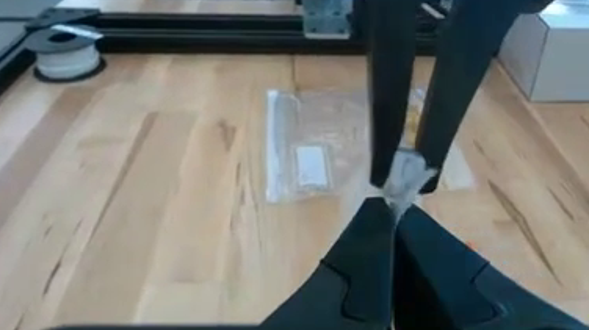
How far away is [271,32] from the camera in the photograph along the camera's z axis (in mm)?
575

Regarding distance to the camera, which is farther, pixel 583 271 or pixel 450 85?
pixel 583 271

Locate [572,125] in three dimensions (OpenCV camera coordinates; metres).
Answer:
(0.256, -0.036, 0.442)

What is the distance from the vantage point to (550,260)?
0.313m

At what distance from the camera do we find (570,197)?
363 mm

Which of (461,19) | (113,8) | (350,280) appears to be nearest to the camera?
(350,280)

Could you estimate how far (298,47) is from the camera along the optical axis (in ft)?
1.831

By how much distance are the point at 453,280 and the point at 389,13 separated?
0.077 meters

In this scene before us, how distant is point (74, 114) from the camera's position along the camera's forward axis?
46.1cm

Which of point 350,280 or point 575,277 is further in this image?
point 575,277

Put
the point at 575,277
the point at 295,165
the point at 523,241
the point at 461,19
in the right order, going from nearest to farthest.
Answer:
1. the point at 461,19
2. the point at 575,277
3. the point at 523,241
4. the point at 295,165

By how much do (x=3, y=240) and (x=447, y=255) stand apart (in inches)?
13.19

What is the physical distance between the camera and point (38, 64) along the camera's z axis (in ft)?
1.692

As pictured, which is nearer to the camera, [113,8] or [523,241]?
[523,241]

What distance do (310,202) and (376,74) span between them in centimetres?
24.1

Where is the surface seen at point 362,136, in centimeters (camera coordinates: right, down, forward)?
(5.8, -2.4, 42.6)

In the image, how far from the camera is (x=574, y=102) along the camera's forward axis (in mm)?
477

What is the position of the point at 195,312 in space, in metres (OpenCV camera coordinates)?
(-0.054, 0.081, 0.290)

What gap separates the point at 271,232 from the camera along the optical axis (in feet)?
1.113

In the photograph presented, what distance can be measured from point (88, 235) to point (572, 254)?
12.31 inches

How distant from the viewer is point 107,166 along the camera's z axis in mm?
401

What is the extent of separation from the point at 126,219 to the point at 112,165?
0.225 ft

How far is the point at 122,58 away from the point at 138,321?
346 millimetres
